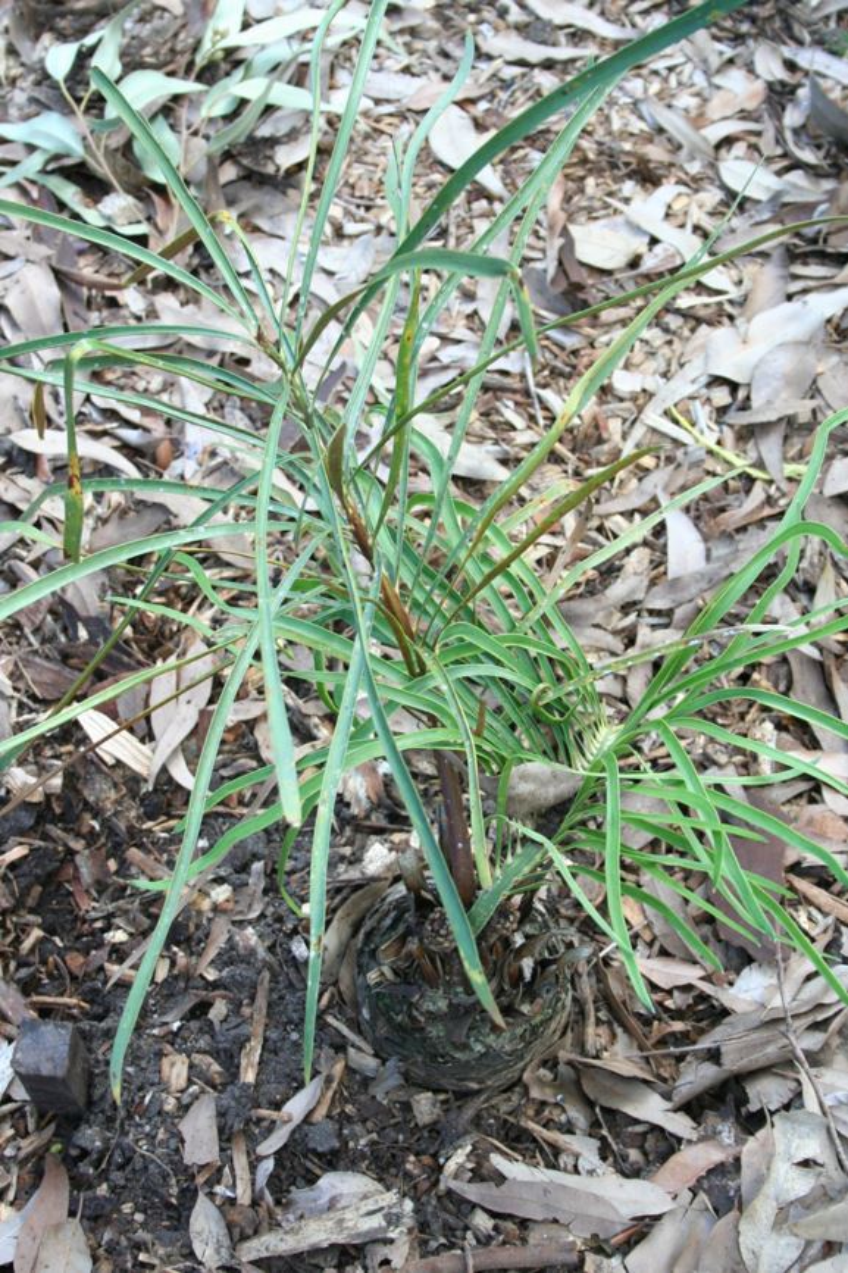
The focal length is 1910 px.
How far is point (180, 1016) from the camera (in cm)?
121.5
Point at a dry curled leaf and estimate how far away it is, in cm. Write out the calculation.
Position in the image: (209, 1234)
Edges: (199, 1191), (218, 1267)
Size in the image = sqrt((218 - 199)**2 + (1267 - 1191)**2) = 78 px
True size ~ 4.6 cm
Depth = focal length * true size / size in the image = 1910 * 4.6 / 78 = 112.6 cm
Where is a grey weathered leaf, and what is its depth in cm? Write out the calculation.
Position in the image: (529, 49)
Edges: (481, 43), (591, 56)
Size in the image = sqrt((591 - 481)**2 + (56 - 43)**2) = 111 px
True size ~ 10.4 cm
Depth = focal length * true size / size in the image = 1910 * 10.4 / 111 = 179.0 cm
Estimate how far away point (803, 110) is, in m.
1.74
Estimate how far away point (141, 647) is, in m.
1.38
